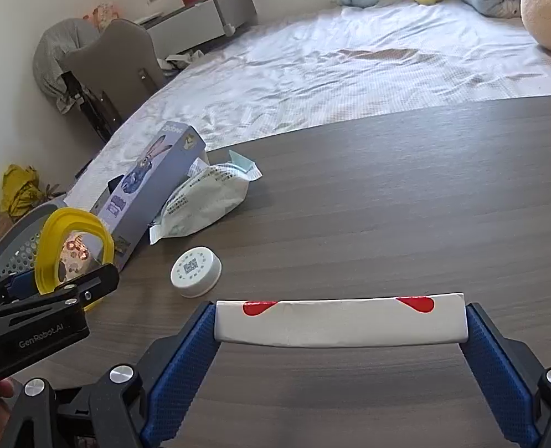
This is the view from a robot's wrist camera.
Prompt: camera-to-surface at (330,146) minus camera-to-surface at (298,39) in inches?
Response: -31.0

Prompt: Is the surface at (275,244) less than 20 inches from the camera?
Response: Yes

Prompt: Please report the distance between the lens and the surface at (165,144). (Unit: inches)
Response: 12.0

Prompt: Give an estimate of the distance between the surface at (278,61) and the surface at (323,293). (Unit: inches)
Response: 35.8

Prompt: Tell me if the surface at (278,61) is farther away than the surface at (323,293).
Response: Yes

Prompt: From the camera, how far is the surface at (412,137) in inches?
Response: 10.9

